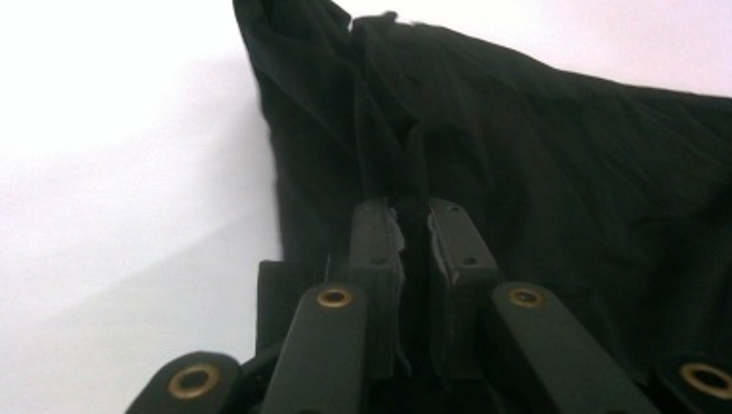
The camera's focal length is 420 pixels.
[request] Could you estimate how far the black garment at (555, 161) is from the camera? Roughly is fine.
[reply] 18 centimetres from the camera.
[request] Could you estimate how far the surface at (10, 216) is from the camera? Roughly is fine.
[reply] 14 centimetres from the camera.
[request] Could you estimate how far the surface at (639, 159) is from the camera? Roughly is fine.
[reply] 20 centimetres from the camera.
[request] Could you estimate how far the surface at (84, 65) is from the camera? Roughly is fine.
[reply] 17 centimetres from the camera.
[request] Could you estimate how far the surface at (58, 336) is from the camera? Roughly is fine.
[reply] 12 centimetres from the camera.
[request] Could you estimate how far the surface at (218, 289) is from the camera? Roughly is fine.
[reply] 14 centimetres from the camera.
